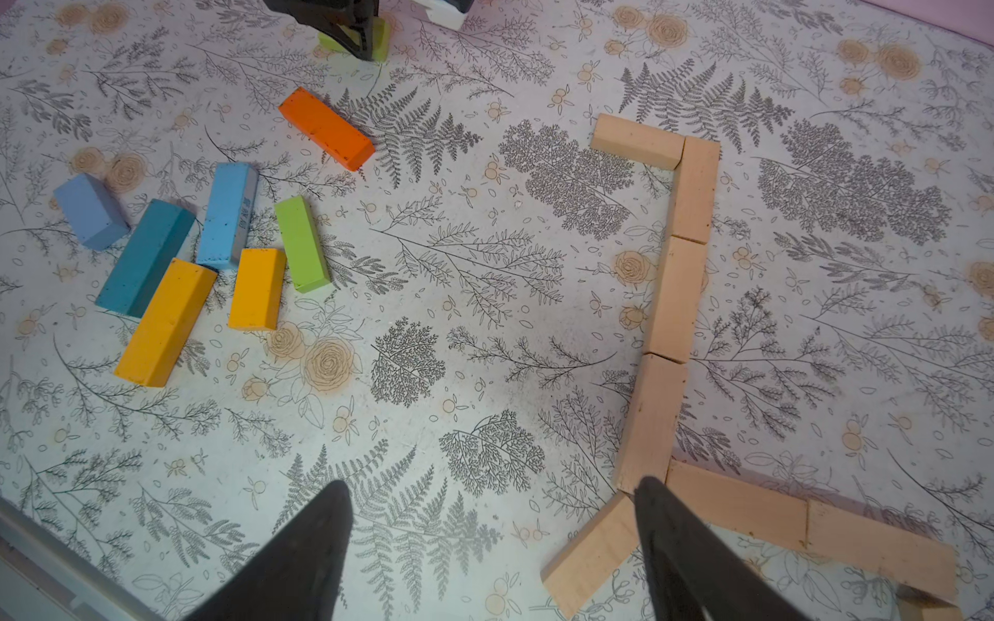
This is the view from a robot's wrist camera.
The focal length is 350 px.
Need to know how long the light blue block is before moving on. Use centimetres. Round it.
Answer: About 9cm.
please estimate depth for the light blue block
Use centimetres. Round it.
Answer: About 29cm.
